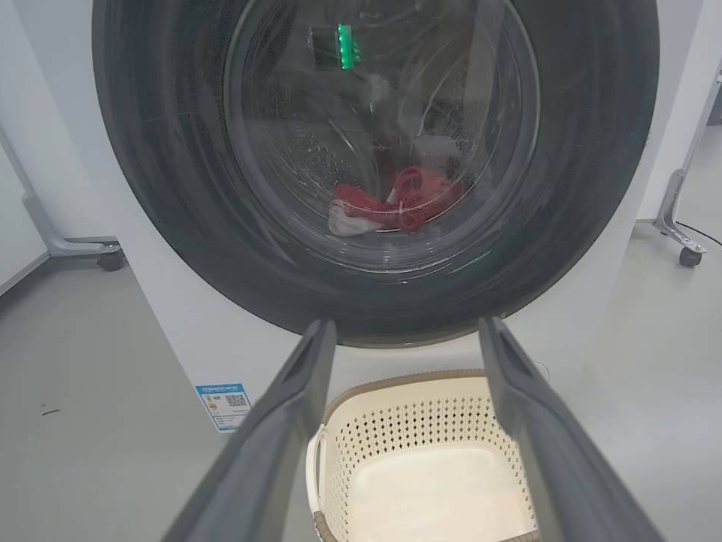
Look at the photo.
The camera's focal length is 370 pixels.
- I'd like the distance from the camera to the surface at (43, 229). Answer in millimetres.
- The depth is 1026 millimetres.
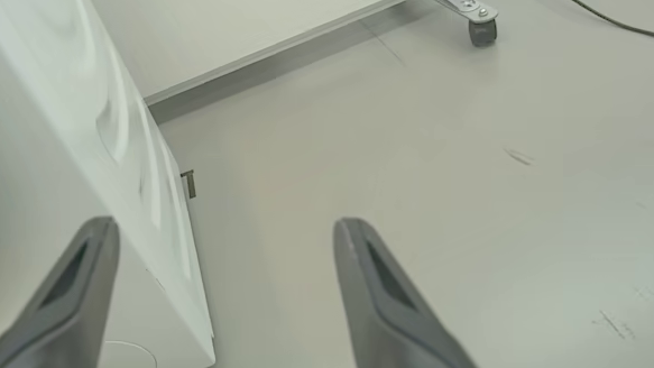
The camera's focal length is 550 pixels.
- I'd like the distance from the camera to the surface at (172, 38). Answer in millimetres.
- The depth is 1000 millimetres.
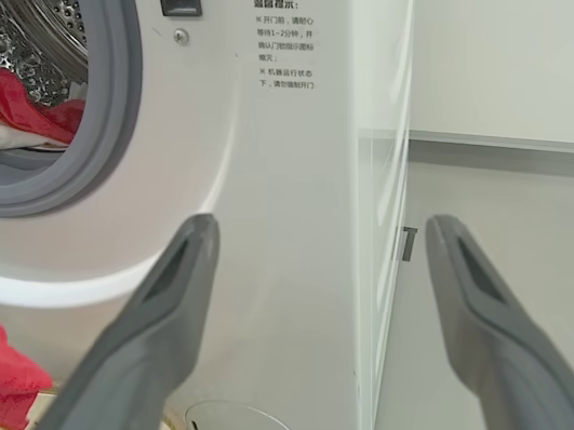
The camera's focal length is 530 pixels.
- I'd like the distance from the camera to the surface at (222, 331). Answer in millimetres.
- The depth is 395 millimetres.
